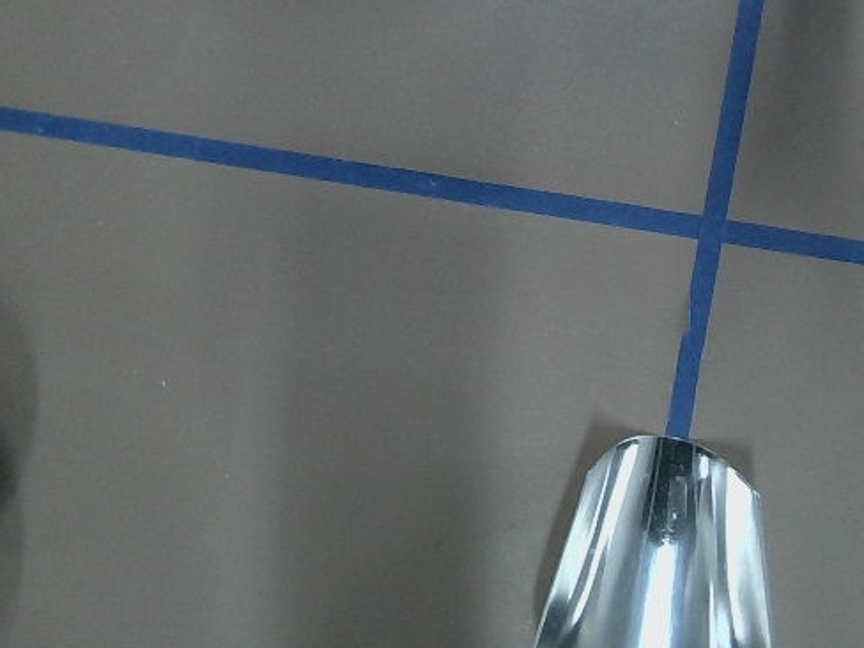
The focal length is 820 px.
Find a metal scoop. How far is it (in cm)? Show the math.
Pixel: (654, 634)
Opposite edges: (553, 584), (767, 584)
Size in pixels = 767 - 553 = 214 px
Actual size ≈ 8.8 cm
Distance from the camera = focal length * actual size / size in pixels = 820 * 8.8 / 214 = 33.7 cm
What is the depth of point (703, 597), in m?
0.330
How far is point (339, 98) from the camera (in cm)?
34.5
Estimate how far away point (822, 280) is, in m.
0.344
